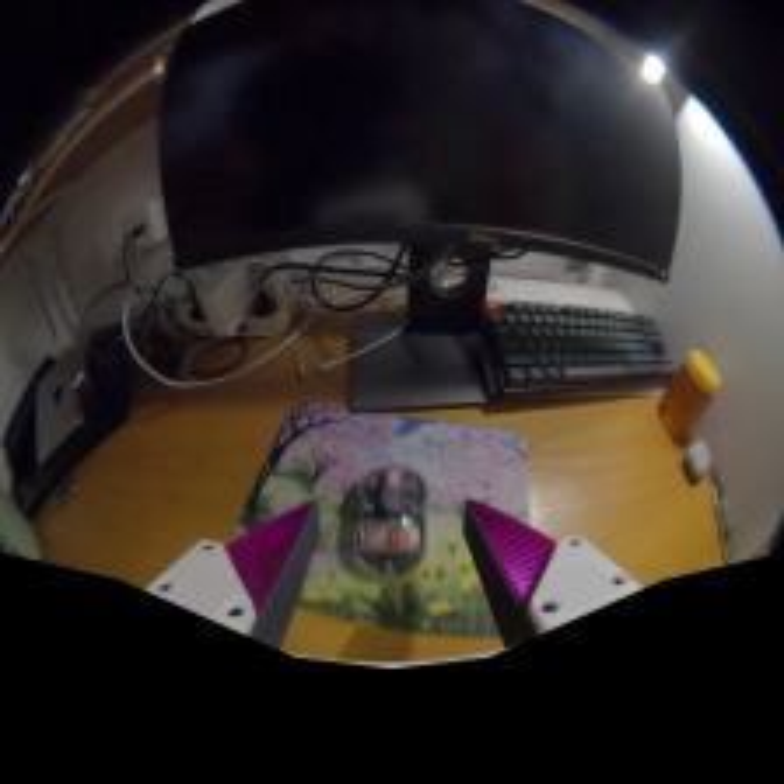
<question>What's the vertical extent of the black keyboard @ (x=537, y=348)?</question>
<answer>7 centimetres.</answer>
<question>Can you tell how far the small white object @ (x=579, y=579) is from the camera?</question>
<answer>7 centimetres.</answer>
